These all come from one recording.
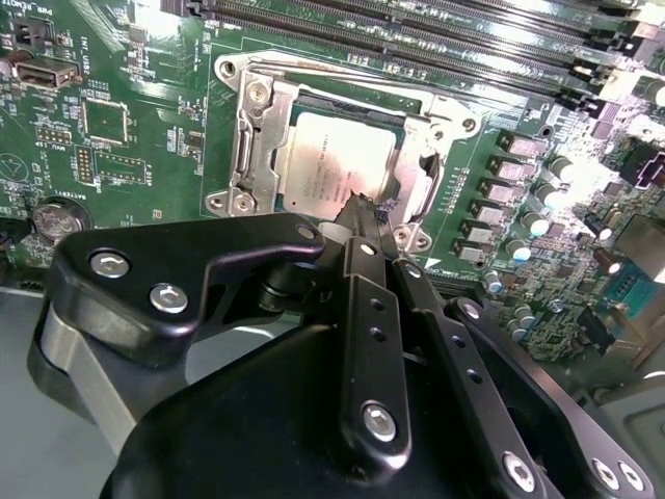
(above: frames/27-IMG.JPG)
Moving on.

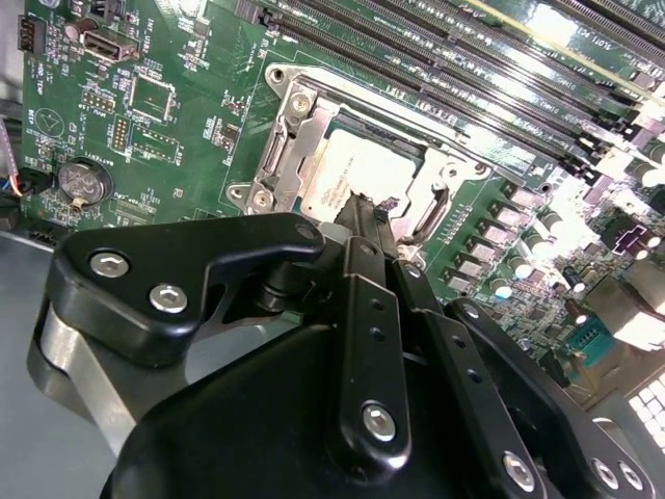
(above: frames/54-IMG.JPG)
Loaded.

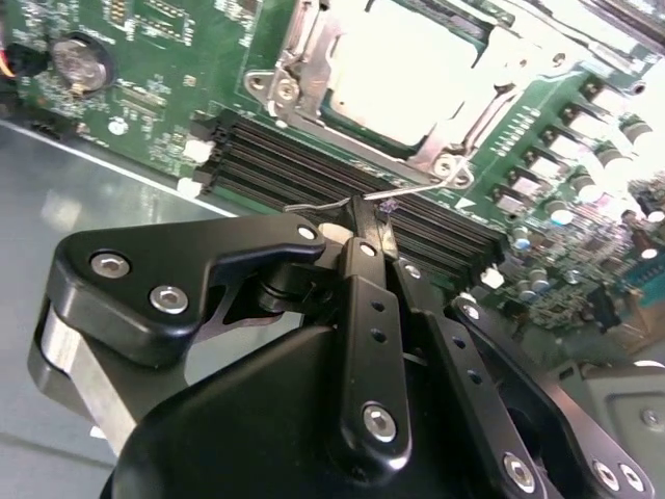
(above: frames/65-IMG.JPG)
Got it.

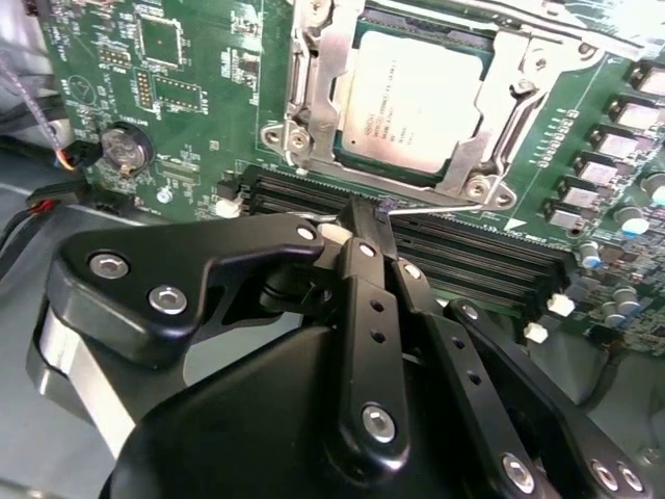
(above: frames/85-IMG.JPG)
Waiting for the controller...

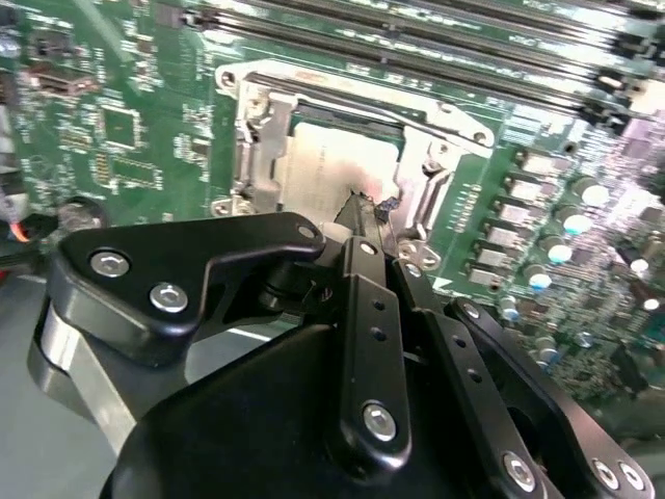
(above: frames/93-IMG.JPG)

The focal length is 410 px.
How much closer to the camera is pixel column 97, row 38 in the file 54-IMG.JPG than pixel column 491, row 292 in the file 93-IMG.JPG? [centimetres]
3.8 cm.
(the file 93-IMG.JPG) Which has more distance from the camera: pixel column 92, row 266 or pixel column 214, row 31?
Pixel column 214, row 31.
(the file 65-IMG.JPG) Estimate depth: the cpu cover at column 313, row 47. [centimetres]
14.3 cm.
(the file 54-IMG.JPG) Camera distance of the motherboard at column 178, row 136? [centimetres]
17.7 cm.
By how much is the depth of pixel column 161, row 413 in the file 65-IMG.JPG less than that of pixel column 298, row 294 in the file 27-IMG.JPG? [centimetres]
5.2 cm.
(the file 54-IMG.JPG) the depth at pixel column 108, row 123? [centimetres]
17.5 cm.
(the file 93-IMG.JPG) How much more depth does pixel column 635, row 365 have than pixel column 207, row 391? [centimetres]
11.5 cm.
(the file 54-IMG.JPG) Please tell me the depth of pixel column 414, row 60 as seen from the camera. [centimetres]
15.5 cm.
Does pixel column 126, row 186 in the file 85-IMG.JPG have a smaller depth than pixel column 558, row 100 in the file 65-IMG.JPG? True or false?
False.
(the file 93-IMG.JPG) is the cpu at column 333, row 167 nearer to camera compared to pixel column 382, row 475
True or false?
False.
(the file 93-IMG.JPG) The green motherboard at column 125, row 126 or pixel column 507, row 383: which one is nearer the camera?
Pixel column 507, row 383.
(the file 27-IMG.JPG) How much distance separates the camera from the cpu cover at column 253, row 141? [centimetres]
16.0 cm.
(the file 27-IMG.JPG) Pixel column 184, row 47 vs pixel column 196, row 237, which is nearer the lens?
Pixel column 196, row 237.
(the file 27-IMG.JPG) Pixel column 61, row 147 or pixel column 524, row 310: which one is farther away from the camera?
Pixel column 524, row 310.
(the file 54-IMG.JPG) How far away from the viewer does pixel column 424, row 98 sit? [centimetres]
16.2 cm.
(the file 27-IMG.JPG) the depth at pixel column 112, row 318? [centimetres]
6.7 cm.
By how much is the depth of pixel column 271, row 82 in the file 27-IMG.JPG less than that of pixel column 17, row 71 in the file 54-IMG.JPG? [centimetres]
3.1 cm.
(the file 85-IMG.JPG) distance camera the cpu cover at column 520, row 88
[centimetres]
12.9 cm.
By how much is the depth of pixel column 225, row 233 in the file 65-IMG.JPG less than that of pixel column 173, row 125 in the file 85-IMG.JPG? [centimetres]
7.7 cm.
